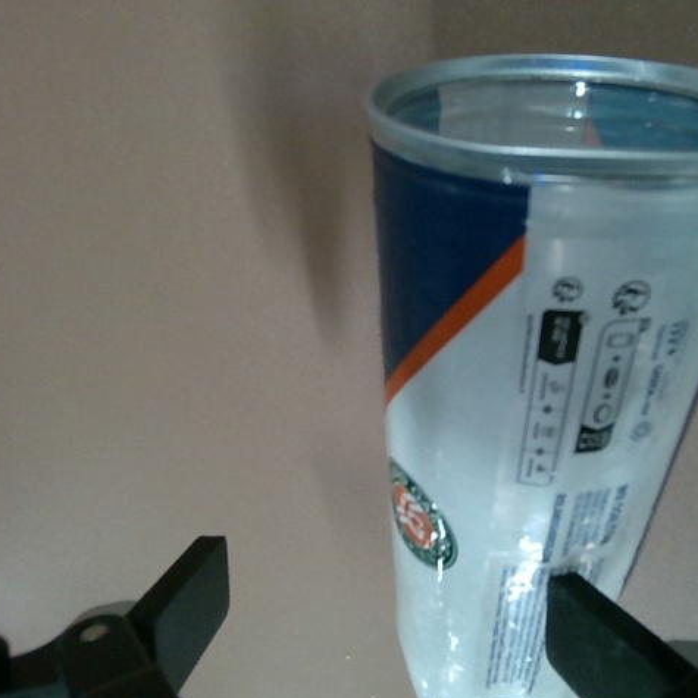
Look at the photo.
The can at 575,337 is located 4.1 inches from the end effector's fingertips.
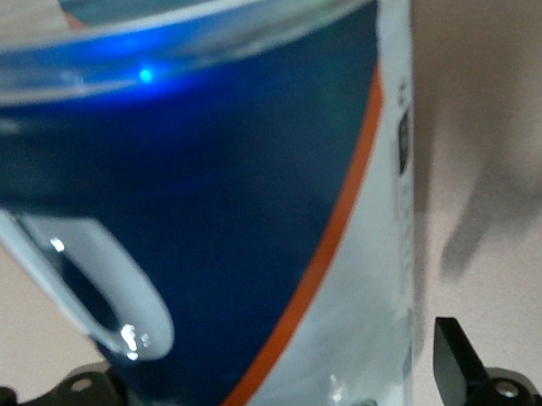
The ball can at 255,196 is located 3.6 inches from the end effector's fingertips.
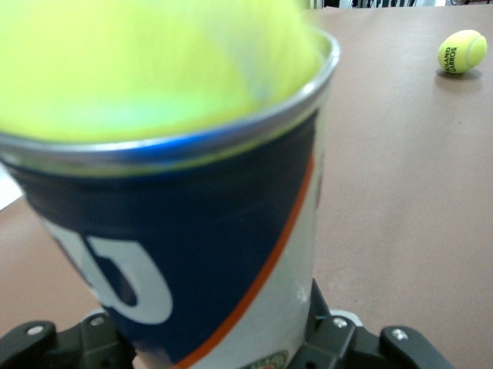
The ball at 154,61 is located 5.1 inches from the end effector's fingertips.
